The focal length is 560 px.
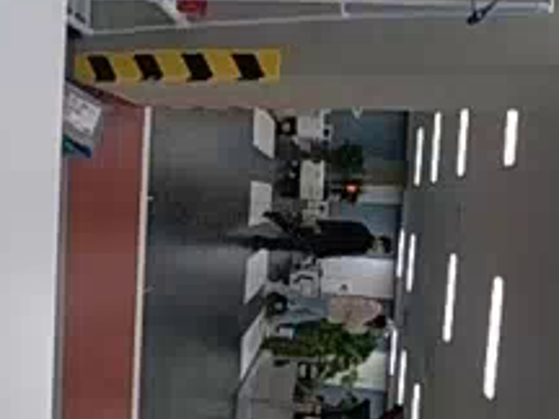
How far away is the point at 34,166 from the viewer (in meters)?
0.412

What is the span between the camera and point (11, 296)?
15.29 inches

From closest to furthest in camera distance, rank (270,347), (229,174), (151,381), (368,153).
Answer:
1. (151,381)
2. (229,174)
3. (270,347)
4. (368,153)

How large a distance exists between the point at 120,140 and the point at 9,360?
2461mm

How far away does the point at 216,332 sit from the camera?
16.894 ft

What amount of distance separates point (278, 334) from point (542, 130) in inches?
201.69

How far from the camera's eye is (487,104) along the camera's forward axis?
8.238ft

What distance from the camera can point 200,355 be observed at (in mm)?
4667

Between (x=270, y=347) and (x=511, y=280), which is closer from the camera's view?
(x=511, y=280)

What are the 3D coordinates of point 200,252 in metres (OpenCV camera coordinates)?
(-0.649, 0.346, 4.491)

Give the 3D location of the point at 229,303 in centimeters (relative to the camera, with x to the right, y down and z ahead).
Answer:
(-53.3, 97.1, 572.5)

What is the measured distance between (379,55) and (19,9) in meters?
1.713

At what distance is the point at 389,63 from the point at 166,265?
2.163m

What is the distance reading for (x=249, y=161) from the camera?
21.133 ft

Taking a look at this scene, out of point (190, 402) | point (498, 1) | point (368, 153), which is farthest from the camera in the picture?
point (368, 153)

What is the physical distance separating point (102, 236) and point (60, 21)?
230.5cm

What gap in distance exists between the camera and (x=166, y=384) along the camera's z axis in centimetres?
376.1

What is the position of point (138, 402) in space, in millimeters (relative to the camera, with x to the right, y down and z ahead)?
(-838, 1149, 3205)

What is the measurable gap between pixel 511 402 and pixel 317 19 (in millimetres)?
4839

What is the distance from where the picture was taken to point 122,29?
2.027 metres

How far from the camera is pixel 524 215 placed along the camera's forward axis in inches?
221.89

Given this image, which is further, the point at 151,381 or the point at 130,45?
the point at 151,381

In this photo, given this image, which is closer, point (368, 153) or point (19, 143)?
point (19, 143)
